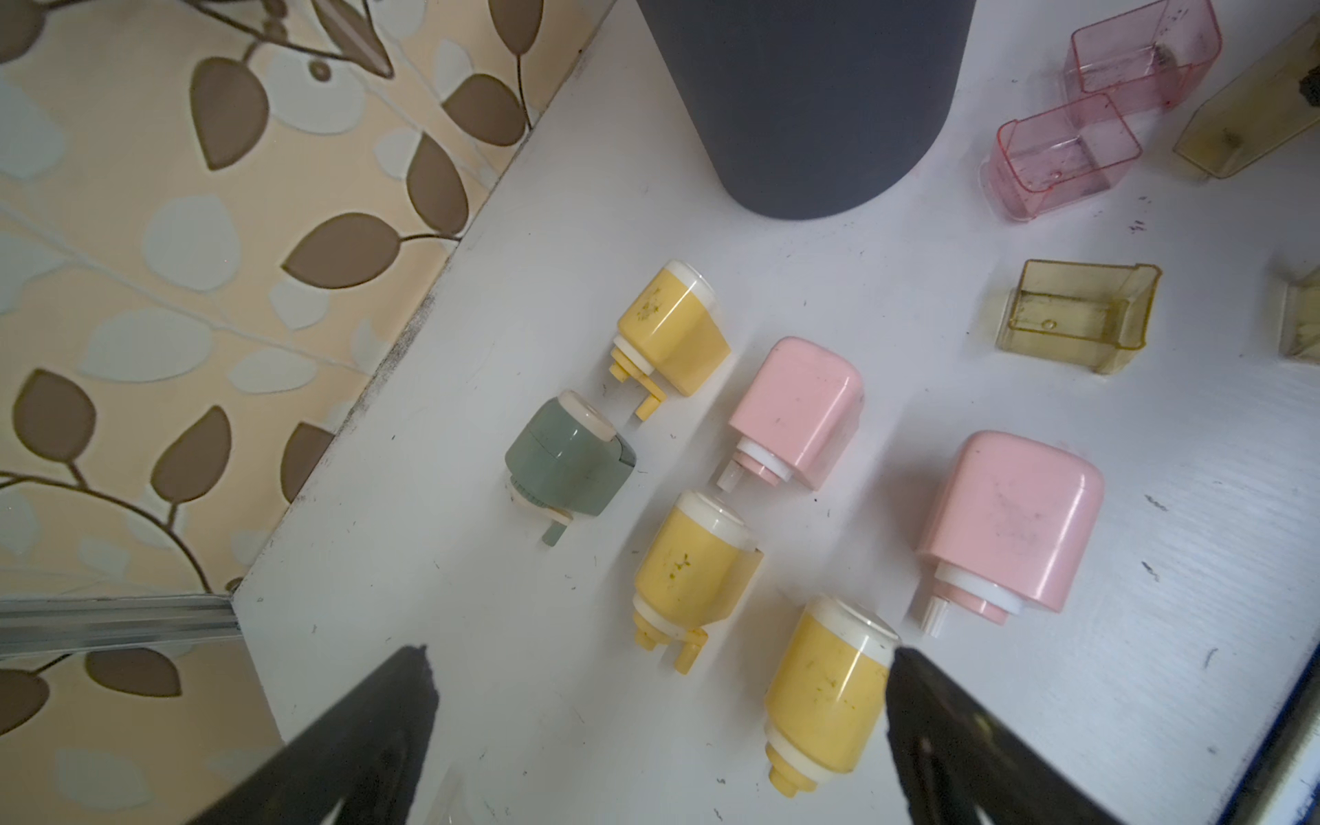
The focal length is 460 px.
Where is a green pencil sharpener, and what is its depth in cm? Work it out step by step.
Location: (570, 459)
Opposite edges: (518, 501), (612, 425)
Apparent span = √((612 − 518)² + (501 − 425)²) = 121 px
True span ≈ 8.0 cm
Depth = focal length × true span ÷ apparent span = 460 × 8.0 ÷ 121 = 30.4 cm
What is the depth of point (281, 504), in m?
0.56
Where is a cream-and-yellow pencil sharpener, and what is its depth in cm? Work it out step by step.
Location: (703, 557)
Opposite edges: (648, 650), (732, 510)
Apparent span = √((732 − 648)² + (650 − 510)²) = 163 px
True span ≈ 8.7 cm
Depth = focal length × true span ÷ apparent span = 460 × 8.7 ÷ 163 = 24.6 cm
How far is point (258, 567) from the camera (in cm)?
52.6
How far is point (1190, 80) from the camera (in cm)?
28.1
